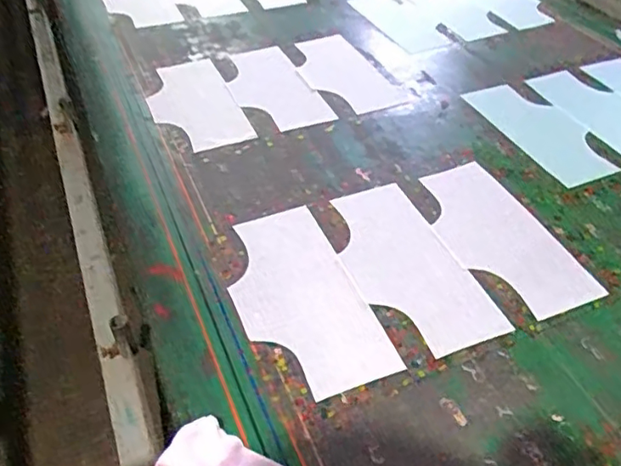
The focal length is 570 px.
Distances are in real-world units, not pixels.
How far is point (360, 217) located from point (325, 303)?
176 mm

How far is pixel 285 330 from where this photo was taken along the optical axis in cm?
70.2

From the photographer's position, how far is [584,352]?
26.62 inches

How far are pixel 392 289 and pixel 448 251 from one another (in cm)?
11.4

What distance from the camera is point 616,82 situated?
1.17 metres

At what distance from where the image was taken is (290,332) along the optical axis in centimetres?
70.0

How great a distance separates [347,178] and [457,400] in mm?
409

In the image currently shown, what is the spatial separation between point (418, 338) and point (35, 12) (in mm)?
646

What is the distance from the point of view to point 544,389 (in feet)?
2.09

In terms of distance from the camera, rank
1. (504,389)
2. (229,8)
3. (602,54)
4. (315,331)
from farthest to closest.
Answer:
(229,8) → (602,54) → (315,331) → (504,389)

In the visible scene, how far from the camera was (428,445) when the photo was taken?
59.4cm

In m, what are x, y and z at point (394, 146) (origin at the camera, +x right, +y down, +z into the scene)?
(0.146, -0.149, 0.982)

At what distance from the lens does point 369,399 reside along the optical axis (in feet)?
2.09

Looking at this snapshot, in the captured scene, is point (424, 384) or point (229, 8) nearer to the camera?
point (424, 384)

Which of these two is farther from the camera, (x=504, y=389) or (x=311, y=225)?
(x=311, y=225)

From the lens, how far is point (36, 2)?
2.454 feet

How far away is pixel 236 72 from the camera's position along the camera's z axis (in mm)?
1171

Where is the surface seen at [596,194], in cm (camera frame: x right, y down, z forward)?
(45.9, -6.2, 89.5)

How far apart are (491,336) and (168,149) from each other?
608mm

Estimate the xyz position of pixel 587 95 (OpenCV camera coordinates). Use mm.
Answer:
(561, -278, 1131)

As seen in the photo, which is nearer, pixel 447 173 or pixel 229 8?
pixel 447 173

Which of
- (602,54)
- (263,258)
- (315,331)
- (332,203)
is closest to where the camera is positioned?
(315,331)

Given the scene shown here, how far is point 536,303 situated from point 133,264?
546 millimetres
